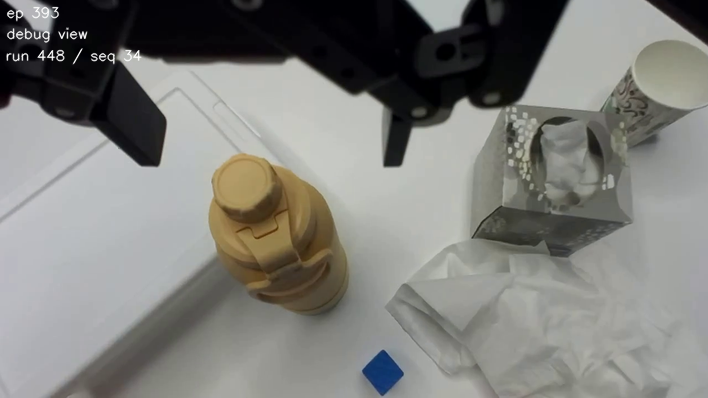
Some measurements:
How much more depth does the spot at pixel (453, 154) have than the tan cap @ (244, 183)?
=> 11.2 inches
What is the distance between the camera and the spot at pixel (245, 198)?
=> 9.5 inches
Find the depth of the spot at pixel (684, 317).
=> 17.5 inches
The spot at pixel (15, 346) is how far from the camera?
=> 14.1 inches
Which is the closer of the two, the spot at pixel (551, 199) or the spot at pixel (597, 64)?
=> the spot at pixel (551, 199)
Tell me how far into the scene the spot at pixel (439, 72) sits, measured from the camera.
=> 4.4 inches
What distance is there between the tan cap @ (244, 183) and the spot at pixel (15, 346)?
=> 11.6 inches
